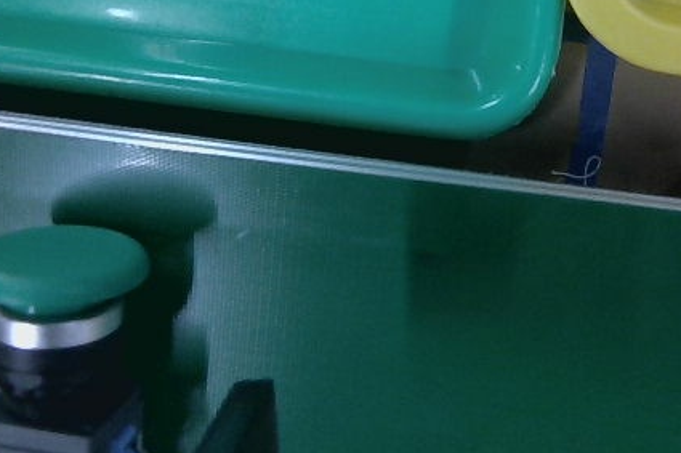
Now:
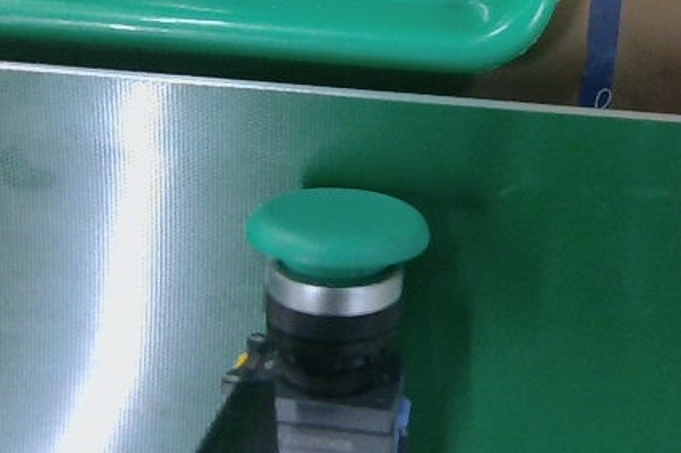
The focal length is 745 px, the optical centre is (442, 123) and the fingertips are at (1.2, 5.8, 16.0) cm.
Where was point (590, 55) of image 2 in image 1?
[582, 123]
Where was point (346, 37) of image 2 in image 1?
[347, 101]
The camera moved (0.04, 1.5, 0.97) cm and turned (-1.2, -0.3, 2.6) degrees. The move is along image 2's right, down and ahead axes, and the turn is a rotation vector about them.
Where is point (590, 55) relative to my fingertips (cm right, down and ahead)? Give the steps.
Match in image 1: (582, 123)
Lens distortion: small
Without the rotation = (582, 123) rotated by (1.2, 0.3, -2.6) degrees = (586, 101)
Shift in y = 101 - 55 = 46 px
Pixels from centre = 101 - 123 = -22 px
Depth = (focal length × move down - pixels from centre × move ahead) / shift = (745 × 1.5 - (-22) × 0.97) / 46 = (1117.5 - (-21.34)) / 46 = 1138.84 / 46 = 24.8 cm
Right of the camera = (x - centre x) × depth / focal length = (590 - 442) × 24.8 / 745 = 4.9 cm
Down from the camera = (y - centre y) × depth / focal length = (55 - 123) × 24.8 / 745 = -2.3 cm
From the fingertips = (right, down, depth) - fingertips = (4.9, -2.3, 24.8) - (1.2, 5.8, 16.0) = (3.7, -8.1, 8.8) cm
Is that point where the fingertips would close? no
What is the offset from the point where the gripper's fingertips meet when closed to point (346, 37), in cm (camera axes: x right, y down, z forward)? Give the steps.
Match in image 1: (347, 101)
Lens distortion: small
Without the rotation = (347, 101) rotated by (1.2, 0.3, -2.6) degrees = (350, 90)
Shift in y = 90 - 37 = 53 px
Pixels from centre = 90 - 123 = -33 px
Depth = (focal length × move down - pixels from centre × move ahead) / shift = (745 × 1.5 - (-33) × 0.97) / 53 = (1117.5 - (-32.01)) / 53 = 1149.51 / 53 = 21.7 cm
Right of the camera = (x - centre x) × depth / focal length = (346 - 442) × 21.7 / 745 = -2.8 cm
Down from the camera = (y - centre y) × depth / focal length = (37 - 123) × 21.7 / 745 = -2.5 cm
From the fingertips = (right, down, depth) - fingertips = (-2.8, -2.5, 21.7) - (1.2, 5.8, 16.0) = (-4.0, -8.3, 5.7) cm
Is that point where the fingertips would close? no
